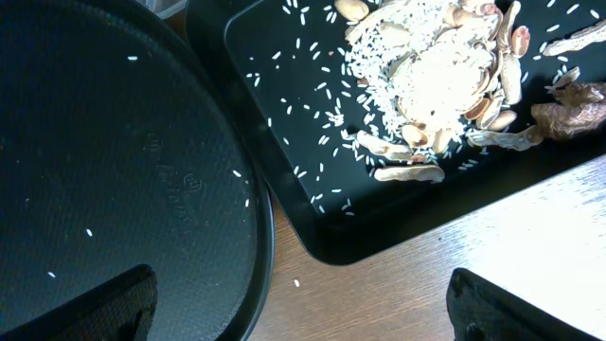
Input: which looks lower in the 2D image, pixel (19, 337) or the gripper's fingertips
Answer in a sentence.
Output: In the 2D image, pixel (19, 337) appears lower than the gripper's fingertips.
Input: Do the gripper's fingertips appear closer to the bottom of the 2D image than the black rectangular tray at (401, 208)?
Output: Yes.
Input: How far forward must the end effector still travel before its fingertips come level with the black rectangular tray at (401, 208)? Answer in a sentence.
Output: The forward distance from the fingertips along the tool axis to the black rectangular tray at (401, 208) is 11.9 centimeters.
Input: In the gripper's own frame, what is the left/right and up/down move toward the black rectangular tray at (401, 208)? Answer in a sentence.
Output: It's 7.2 centimeters to the right and 4.7 centimeters down in the gripper's frame.
